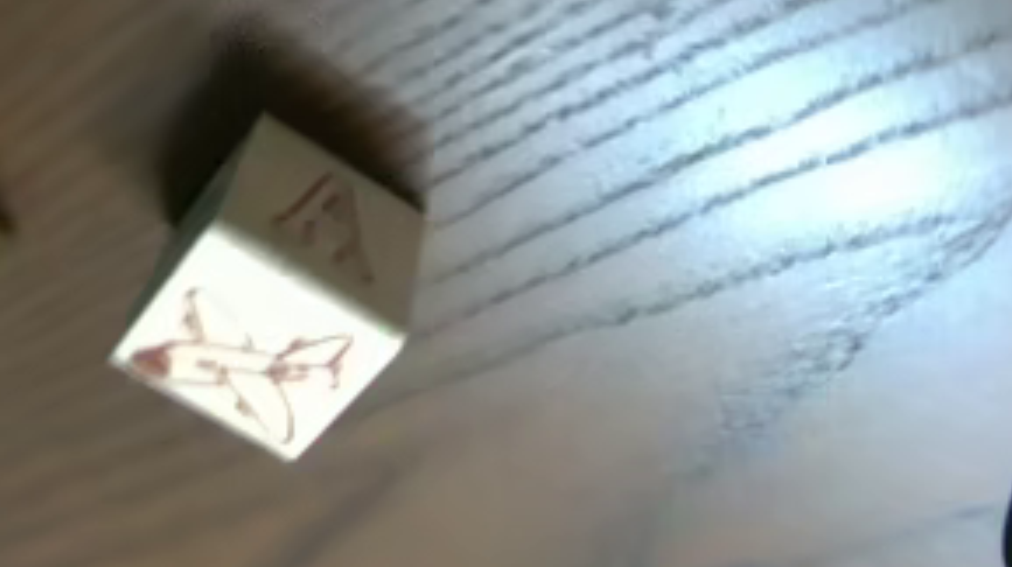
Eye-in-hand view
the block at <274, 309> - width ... 32mm
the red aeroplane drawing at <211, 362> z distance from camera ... 152mm
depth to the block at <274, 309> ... 146mm
